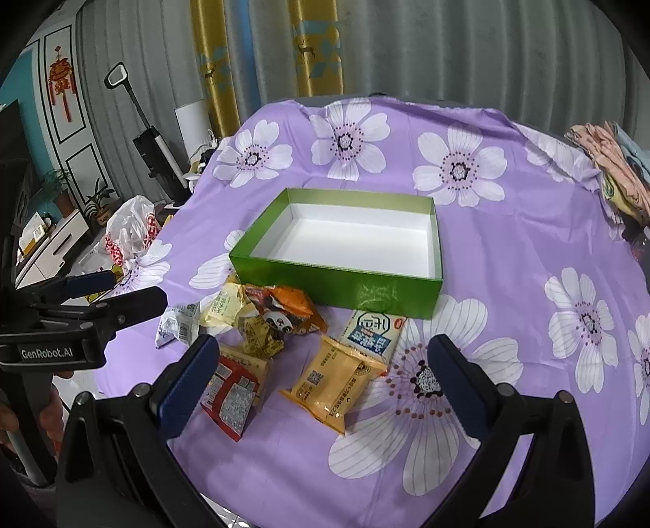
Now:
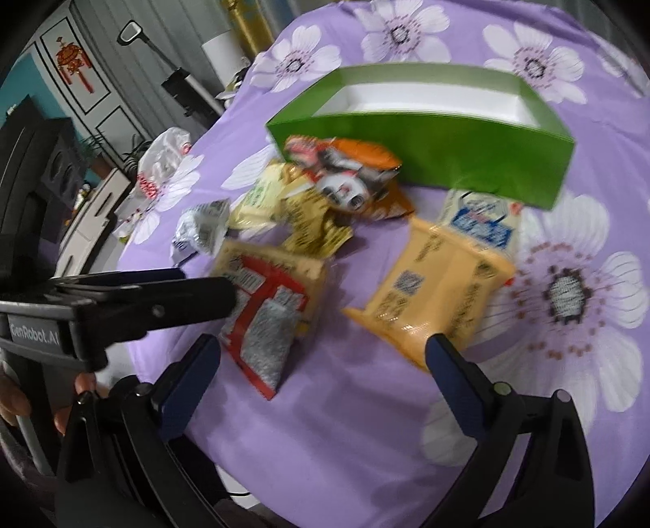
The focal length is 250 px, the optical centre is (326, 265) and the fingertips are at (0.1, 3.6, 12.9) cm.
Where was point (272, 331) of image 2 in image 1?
[238, 401]
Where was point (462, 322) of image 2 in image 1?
[344, 399]
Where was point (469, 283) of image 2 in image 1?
[350, 378]
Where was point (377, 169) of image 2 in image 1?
[299, 315]
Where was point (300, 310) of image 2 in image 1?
[254, 390]
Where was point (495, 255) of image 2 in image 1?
[373, 359]
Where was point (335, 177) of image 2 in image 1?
[275, 313]
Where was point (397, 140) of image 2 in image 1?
[317, 281]
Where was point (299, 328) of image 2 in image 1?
[254, 400]
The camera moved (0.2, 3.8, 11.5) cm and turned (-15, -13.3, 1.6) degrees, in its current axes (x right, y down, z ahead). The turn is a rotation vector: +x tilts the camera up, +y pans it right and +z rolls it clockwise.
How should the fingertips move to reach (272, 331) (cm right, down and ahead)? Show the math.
In image 1: (238, 401)
Lens distortion: too large to triangulate
Depth ≈ 13.9 cm
Right of the camera ≈ -3.2 cm
Down from the camera ≈ 3.8 cm
From the fingertips = (right, down, depth) − fingertips = (-3.2, 3.8, 13.9) − (0.1, 3.6, 12.9) = (-3.3, 0.2, 1.0) cm
Between the fingers? maybe
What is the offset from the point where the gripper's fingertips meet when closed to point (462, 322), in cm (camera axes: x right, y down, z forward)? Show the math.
In image 1: (344, 399)
Lens distortion: too large to triangulate
Depth ≈ 11.1 cm
Right of the camera ≈ 6.9 cm
Down from the camera ≈ 2.9 cm
From the fingertips = (right, down, depth) − fingertips = (6.9, 2.9, 11.1) − (0.1, 3.6, 12.9) = (6.8, -0.7, -1.8) cm
Between the fingers? no
